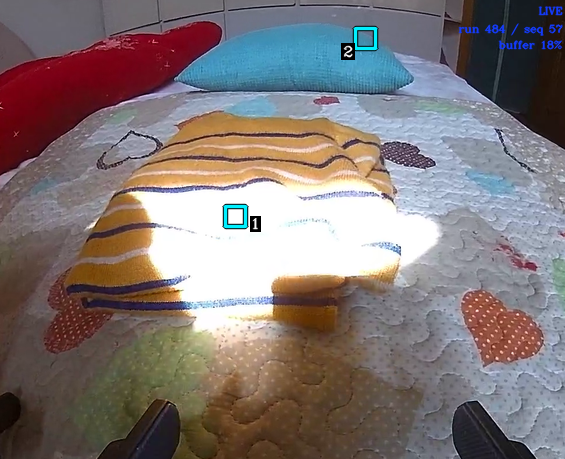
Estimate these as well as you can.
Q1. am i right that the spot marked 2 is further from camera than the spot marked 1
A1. yep

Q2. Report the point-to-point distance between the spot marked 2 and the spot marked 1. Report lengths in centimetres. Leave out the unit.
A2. 58.9

